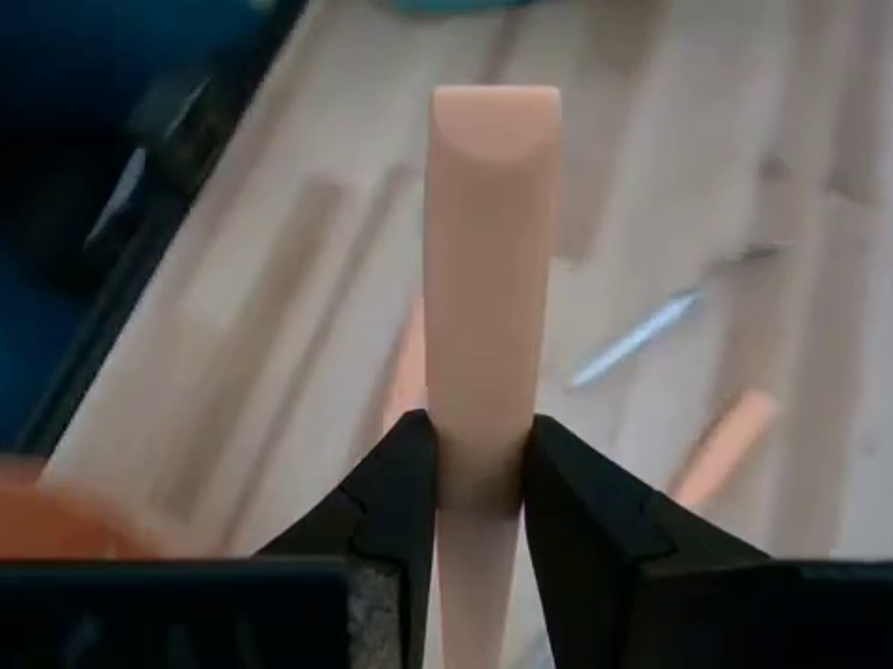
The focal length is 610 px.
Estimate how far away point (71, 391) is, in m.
0.323
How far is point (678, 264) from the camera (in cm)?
36.6
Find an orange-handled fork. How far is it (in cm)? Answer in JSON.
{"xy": [490, 279], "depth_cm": 8.7}
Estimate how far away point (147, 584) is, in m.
0.035
